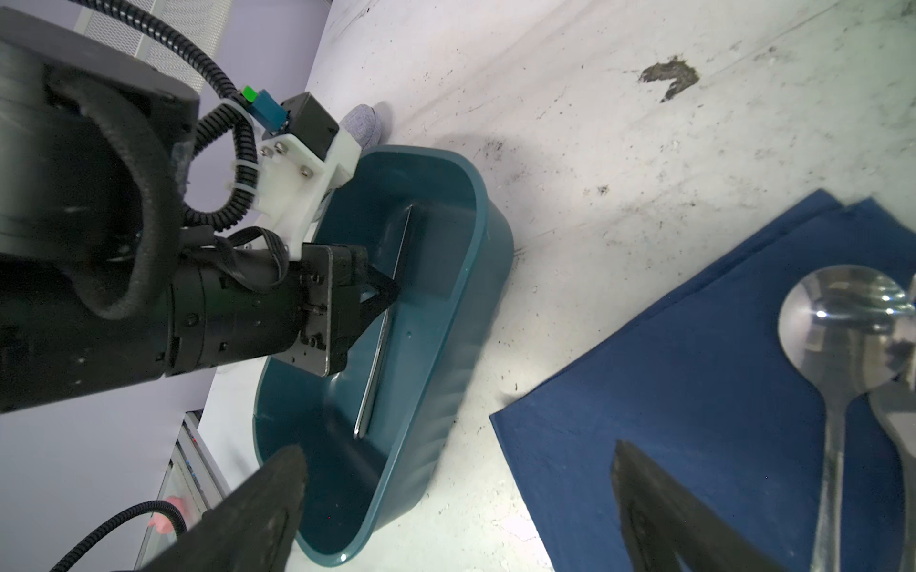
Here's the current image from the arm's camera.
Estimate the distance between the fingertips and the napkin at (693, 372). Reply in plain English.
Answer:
From the fingertips, the distance to the napkin at (693, 372) comes to 13.2 centimeters.
